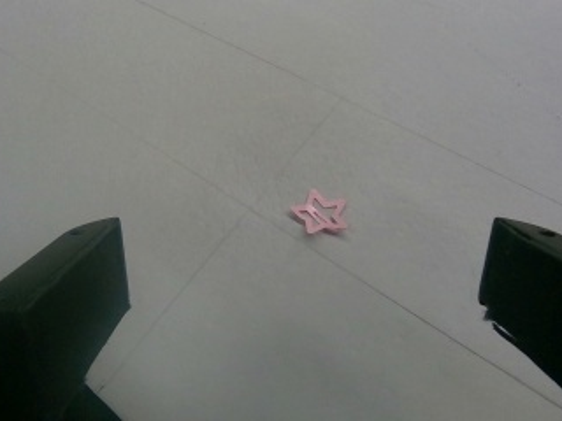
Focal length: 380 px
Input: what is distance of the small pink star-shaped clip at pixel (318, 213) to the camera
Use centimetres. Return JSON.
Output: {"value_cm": 19.9}
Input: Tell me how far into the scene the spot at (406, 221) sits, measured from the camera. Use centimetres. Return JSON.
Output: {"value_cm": 19.7}
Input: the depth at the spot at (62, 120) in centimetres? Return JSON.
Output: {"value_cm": 23.0}
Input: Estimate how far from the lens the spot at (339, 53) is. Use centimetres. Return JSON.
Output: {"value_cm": 25.2}
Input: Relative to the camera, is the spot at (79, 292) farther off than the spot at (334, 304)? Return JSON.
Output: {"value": false}
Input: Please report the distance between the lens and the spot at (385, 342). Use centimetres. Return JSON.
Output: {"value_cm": 17.1}
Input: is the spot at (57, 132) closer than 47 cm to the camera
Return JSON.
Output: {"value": true}
